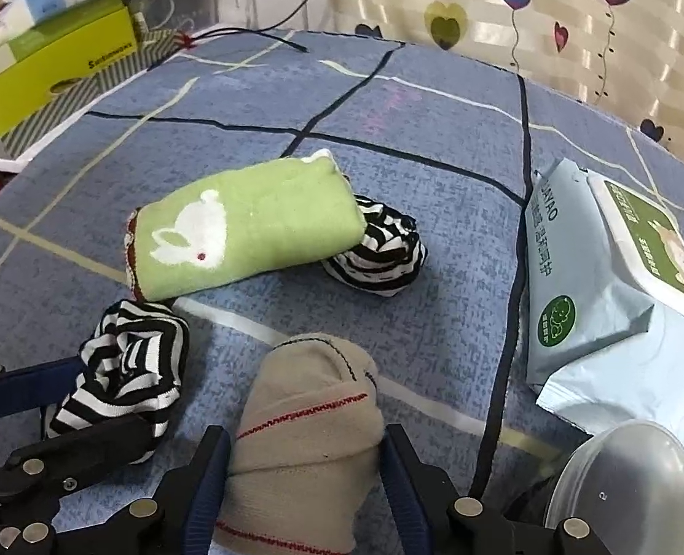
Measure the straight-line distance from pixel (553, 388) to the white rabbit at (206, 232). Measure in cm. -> roughly 15.8 cm
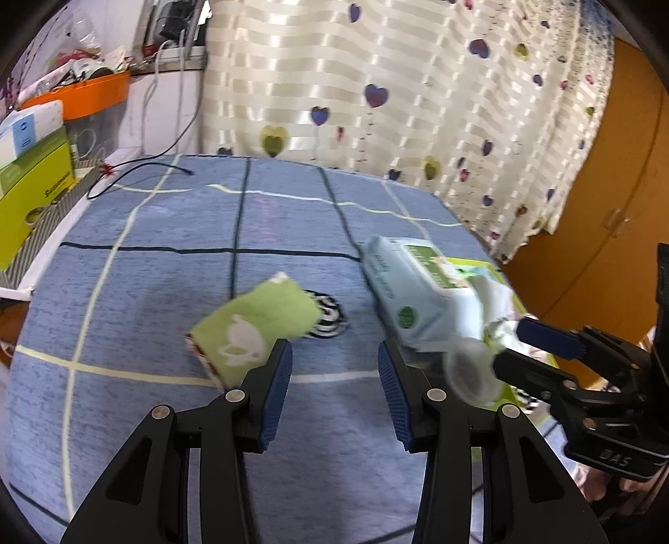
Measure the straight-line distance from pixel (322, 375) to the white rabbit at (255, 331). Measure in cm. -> roughly 7.2 cm
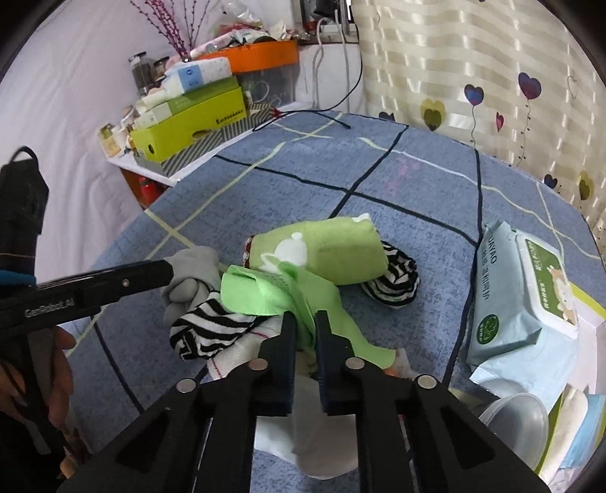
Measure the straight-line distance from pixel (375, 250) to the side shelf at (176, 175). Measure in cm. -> roughly 39.8 cm
